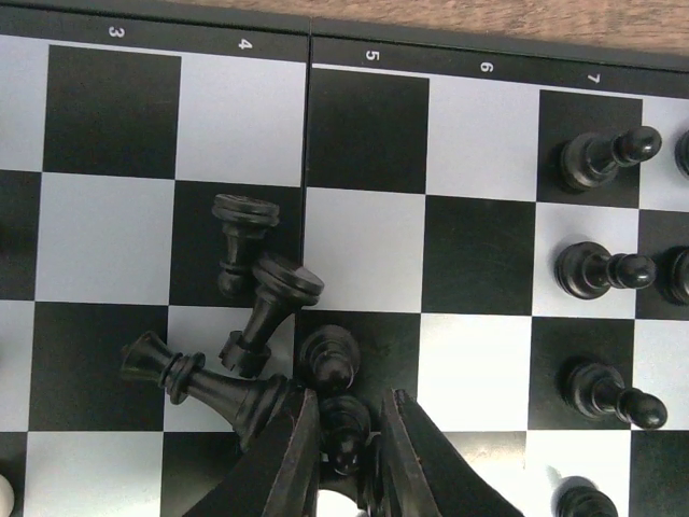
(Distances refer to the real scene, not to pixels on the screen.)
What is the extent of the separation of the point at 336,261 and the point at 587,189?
0.07 m

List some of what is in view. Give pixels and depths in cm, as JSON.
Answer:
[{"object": "board", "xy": [474, 140], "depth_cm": 11.5}, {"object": "black pawn", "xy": [346, 431], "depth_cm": 7.2}]

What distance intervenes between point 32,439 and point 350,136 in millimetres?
109

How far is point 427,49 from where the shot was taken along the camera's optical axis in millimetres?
114

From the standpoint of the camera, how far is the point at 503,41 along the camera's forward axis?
117 millimetres

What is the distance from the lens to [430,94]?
0.11m

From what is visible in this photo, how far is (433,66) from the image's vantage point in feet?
0.37

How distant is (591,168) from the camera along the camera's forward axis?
0.11 metres

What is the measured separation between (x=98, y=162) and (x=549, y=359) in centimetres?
13.0

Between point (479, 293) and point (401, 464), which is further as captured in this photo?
point (479, 293)

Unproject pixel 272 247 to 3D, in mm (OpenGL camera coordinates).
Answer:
(-19, 4, -108)

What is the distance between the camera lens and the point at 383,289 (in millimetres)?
112

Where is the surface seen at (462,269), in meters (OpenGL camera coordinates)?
(0.031, -0.002, -0.114)

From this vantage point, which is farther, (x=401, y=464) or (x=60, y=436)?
(x=60, y=436)

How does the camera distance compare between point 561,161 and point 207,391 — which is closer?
point 207,391

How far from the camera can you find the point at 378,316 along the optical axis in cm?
11.1

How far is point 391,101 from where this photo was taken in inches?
4.42

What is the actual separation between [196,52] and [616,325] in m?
0.14
